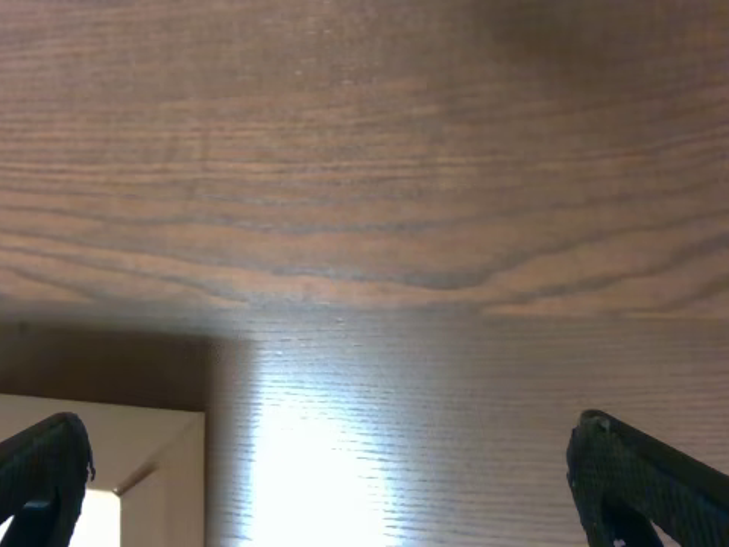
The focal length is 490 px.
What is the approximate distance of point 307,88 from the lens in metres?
0.29

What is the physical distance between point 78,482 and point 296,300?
21.4 cm

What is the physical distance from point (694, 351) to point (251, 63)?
30.1 cm

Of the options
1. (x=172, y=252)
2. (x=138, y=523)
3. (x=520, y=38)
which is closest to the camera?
(x=138, y=523)

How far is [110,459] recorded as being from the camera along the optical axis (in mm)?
239

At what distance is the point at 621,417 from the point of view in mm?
289

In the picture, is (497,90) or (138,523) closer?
(138,523)

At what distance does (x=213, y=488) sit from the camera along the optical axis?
0.31 meters

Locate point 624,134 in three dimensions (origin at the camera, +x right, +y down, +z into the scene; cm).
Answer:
(14.1, -7.5, 27.8)

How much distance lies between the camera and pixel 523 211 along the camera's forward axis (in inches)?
11.21

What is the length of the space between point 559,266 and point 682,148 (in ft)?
0.29

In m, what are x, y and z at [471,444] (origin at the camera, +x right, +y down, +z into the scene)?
(0.063, 0.101, 0.297)

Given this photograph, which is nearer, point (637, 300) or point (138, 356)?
point (637, 300)

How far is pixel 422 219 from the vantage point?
0.29 m

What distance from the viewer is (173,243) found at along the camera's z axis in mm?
303

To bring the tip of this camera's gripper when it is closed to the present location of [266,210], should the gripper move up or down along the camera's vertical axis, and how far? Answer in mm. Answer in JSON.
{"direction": "up", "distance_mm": 73}

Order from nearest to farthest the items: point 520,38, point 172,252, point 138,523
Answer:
point 138,523 < point 520,38 < point 172,252

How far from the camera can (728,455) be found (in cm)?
28.6

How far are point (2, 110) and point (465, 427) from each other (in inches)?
14.14

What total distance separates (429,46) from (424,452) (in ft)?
0.78

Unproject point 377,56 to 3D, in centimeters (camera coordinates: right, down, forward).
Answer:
(0.7, -12.5, 28.5)

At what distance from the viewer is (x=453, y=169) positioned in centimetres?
28.6

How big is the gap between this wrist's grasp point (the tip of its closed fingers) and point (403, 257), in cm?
20.4

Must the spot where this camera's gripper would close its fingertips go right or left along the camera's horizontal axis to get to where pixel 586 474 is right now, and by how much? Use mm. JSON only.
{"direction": "right", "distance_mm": 48}

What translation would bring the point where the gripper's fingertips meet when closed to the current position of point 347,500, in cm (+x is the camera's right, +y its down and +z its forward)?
(-0.3, 10.6, 21.1)

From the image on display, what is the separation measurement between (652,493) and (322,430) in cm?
24.6

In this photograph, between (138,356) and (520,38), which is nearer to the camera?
(520,38)
